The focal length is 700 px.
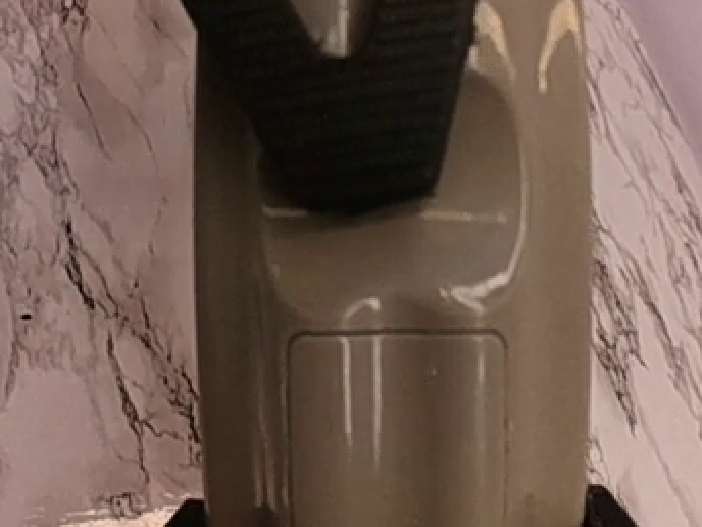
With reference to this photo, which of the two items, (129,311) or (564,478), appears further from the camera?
(129,311)

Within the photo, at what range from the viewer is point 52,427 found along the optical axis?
0.194m

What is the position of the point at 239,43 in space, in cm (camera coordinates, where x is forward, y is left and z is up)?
(6.6, 1.1, 2.1)

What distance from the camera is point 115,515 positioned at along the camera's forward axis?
0.647ft

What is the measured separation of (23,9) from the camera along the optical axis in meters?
0.233

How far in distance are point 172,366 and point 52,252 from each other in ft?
0.178

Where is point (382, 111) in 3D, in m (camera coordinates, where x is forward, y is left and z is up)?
(0.067, -0.003, 0.015)

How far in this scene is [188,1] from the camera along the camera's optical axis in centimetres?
6.6

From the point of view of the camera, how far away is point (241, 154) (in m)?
0.075

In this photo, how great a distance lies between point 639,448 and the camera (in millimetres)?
396

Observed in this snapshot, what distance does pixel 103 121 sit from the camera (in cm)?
24.2

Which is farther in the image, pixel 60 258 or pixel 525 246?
pixel 60 258

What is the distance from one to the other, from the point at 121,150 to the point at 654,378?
36.3cm

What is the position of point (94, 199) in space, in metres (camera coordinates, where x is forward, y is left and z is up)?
(0.230, 0.088, 0.020)

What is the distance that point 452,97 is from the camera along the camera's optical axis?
0.220 feet

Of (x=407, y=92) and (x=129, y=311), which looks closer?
(x=407, y=92)

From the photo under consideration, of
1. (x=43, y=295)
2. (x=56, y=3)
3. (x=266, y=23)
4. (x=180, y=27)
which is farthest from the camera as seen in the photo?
(x=180, y=27)

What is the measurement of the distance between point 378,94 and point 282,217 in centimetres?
1.6

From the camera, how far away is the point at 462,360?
74 millimetres

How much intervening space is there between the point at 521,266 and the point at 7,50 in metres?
0.218

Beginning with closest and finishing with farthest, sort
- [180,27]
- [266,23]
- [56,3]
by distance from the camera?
[266,23]
[56,3]
[180,27]

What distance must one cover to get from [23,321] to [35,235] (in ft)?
0.096
